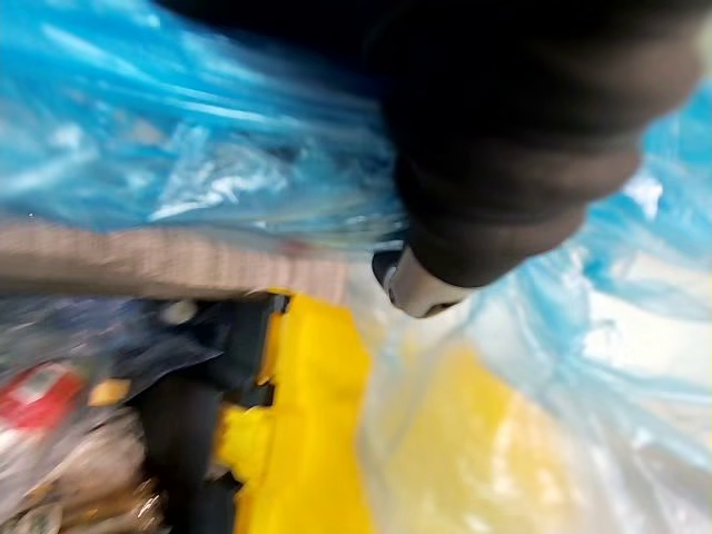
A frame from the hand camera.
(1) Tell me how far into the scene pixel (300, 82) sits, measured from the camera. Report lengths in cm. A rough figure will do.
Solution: approx. 8 cm
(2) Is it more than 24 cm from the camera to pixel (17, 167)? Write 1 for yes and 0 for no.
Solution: 0
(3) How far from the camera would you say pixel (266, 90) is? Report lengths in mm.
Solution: approx. 83 mm
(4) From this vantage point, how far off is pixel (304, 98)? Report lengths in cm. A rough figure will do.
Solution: approx. 8 cm
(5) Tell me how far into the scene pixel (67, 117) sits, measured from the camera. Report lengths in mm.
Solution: approx. 86 mm
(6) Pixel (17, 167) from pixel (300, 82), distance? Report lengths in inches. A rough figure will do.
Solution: approx. 4 in
